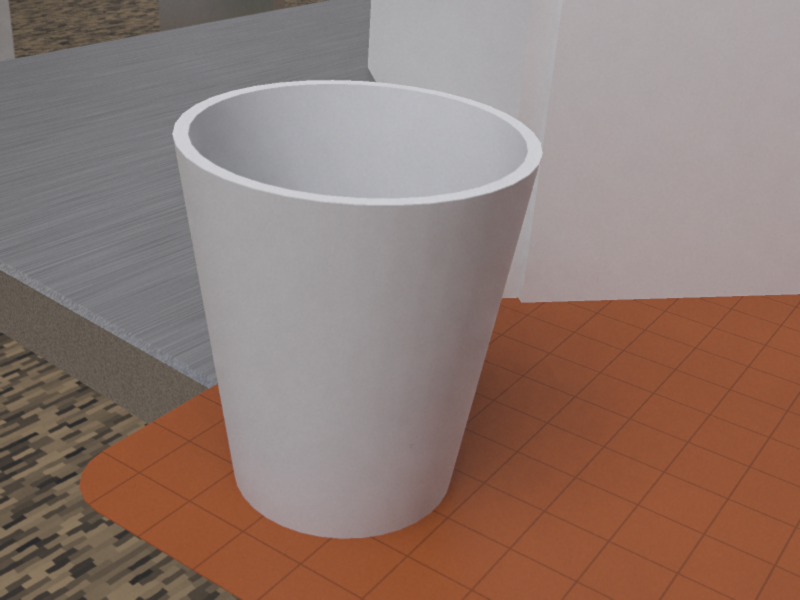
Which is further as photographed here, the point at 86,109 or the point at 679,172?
the point at 86,109

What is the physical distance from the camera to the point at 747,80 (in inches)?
12.49

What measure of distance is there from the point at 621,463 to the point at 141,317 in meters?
0.15

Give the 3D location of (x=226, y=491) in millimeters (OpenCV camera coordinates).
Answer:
(-41, 45, 246)

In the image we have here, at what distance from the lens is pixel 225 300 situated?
0.684 feet

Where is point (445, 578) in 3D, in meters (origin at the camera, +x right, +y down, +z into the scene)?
(0.010, 0.060, 0.225)

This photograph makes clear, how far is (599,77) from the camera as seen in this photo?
30.8cm

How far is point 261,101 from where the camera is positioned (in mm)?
240

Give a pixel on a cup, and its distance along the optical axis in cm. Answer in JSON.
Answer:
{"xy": [350, 286], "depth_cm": 19.3}

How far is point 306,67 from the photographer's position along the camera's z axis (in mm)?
571

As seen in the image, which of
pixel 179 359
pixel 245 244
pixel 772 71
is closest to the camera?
pixel 245 244

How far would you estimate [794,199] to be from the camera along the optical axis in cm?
34.1

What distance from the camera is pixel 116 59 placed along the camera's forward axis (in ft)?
1.84

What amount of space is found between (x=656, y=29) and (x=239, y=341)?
0.17 metres

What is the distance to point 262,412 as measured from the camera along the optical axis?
21.9cm

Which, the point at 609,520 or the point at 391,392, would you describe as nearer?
the point at 391,392

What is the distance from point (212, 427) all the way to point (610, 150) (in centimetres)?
14.8

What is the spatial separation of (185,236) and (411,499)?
0.561 ft
